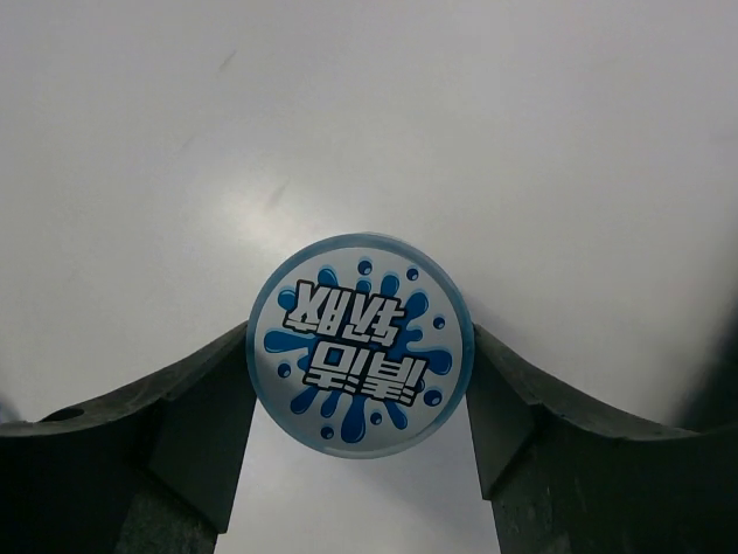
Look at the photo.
pixel [397, 375] depth - 126 mm
estimated depth of pixel [570, 400] - 84 mm
pixel [452, 534] observed depth - 250 mm
camera range to pixel [129, 158] - 262 mm
pixel [426, 355] distance to camera - 126 mm
